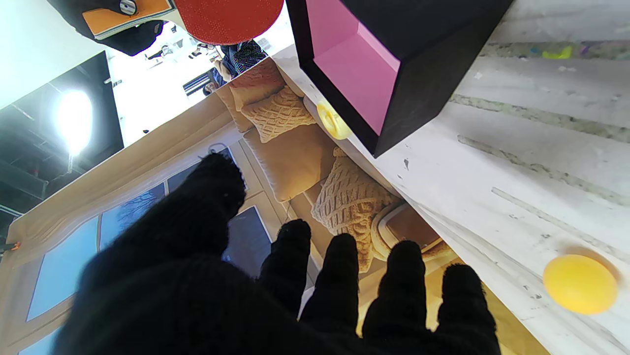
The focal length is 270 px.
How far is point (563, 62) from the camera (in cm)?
13.5
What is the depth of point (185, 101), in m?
3.991
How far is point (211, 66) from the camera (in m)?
4.020
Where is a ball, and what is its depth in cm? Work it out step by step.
Location: (579, 284)
Edges: (573, 311), (587, 256)
Span in the image = sqrt((587 - 573)**2 + (311 - 256)**2) = 57 px
Actual span ~ 4.1 cm
Depth = focal length * actual span / span in the image = 270 * 4.1 / 57 = 19.4 cm
